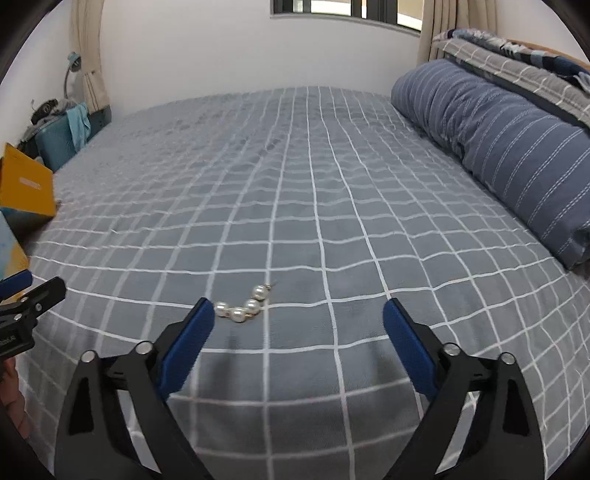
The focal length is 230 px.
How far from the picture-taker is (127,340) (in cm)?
13.1

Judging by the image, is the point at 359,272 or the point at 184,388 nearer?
the point at 184,388

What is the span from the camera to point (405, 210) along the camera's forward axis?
273 millimetres

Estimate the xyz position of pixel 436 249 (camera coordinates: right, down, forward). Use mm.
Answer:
(146, 10, 213)

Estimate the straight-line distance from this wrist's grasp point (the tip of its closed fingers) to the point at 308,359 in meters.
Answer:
0.044

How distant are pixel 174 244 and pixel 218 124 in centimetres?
58.0

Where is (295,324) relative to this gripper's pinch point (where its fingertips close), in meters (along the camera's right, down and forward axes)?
(-0.005, 0.024, 0.029)

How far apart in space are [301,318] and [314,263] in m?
0.057

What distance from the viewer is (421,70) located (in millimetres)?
519

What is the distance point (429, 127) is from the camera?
545 millimetres

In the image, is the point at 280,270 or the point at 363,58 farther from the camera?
the point at 363,58

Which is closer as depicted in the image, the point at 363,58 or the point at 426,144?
the point at 426,144

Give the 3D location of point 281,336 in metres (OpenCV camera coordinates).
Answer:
(-0.014, 0.068, 0.151)

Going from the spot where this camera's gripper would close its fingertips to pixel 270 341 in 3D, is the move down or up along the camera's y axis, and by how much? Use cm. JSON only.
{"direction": "down", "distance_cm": 3.4}

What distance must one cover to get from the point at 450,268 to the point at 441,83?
57.6 cm

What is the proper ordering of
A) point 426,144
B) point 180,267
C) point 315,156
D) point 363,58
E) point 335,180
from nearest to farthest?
1. point 180,267
2. point 335,180
3. point 315,156
4. point 426,144
5. point 363,58

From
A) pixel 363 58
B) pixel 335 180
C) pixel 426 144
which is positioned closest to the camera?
pixel 335 180

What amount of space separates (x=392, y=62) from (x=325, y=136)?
0.700 meters

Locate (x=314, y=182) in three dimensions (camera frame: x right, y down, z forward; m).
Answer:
(0.020, -0.088, 0.334)

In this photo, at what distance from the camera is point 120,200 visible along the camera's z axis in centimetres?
30.4

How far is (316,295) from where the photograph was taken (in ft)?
0.585

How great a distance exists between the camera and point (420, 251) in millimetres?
213

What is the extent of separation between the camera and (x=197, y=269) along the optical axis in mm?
193

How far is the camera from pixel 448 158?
0.473 meters

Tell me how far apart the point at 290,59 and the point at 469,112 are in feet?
2.574

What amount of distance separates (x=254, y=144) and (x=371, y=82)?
752 mm

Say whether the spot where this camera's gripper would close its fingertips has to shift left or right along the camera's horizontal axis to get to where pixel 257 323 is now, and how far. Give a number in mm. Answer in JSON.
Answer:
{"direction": "left", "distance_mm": 33}
